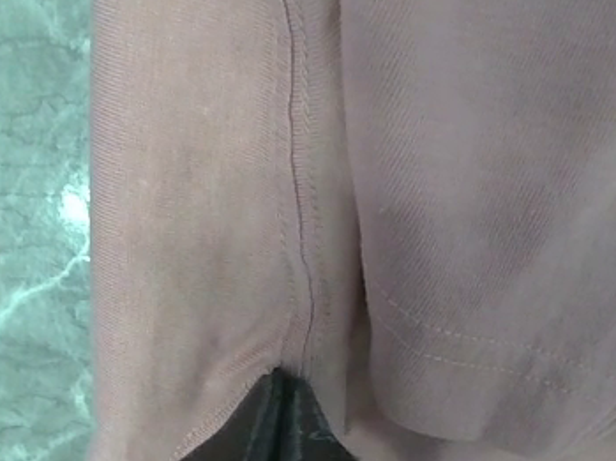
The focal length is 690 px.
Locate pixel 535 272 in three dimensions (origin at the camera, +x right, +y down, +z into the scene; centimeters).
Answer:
(4.3, 0.8, 13.1)

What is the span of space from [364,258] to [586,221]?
0.042m

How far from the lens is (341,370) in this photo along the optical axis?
0.148m

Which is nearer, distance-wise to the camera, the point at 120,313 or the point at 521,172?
the point at 521,172

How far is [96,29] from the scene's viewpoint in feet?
0.427

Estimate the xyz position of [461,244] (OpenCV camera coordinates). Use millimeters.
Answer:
(28, 3, 128)

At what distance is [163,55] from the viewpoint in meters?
0.129

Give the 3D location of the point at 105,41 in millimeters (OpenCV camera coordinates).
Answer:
(-37, -34, 130)

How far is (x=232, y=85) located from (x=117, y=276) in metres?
0.046

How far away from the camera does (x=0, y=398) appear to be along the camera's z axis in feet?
0.547

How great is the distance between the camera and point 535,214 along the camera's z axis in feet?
0.413

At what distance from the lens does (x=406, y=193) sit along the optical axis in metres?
0.126

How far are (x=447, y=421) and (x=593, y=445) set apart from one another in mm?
38

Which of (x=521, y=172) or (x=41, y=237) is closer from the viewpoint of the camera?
(x=521, y=172)

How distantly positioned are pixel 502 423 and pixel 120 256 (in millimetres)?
88

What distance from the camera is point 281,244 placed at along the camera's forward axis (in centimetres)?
14.0

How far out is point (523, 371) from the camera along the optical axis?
5.47 inches

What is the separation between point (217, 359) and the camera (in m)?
0.151

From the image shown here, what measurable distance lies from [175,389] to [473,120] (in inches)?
3.37

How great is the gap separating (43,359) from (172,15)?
86 mm

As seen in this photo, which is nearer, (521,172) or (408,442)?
(521,172)
